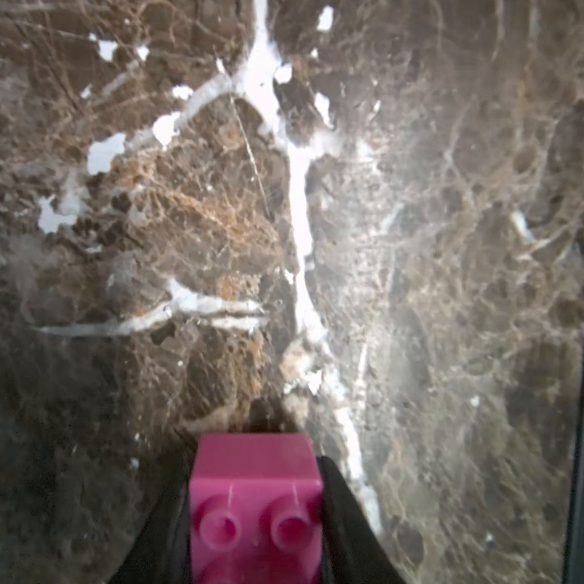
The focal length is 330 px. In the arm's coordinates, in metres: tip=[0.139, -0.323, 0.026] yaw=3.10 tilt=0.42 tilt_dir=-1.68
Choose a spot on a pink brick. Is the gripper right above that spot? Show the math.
Pink brick: at (257, 504)
Where the gripper would land: (248, 472)
Offset right in the image ≈ 0.002 m
Offset up in the image ≈ 0.002 m
Image right, in the arm's axes = (cos(yaw), sin(yaw)) = (cos(3.10), sin(3.10)) = (-0.999, 0.042)
Image up, in the arm's axes = (-sin(yaw), cos(yaw)) = (-0.042, -0.999)
Move = offset right × image right + offset up × image up = 0.002 × (-0.999, 0.042) + 0.002 × (-0.042, -0.999) = (-0.002, -0.002) m
New position = tip + move = (0.139, -0.323) + (-0.002, -0.002) = (0.137, -0.325) m
Length of the move = √((-0.002)² + (-0.002)²) = 0.003 m
Lined up (within 0.02 m)? 0.003 < 0.02, so yes
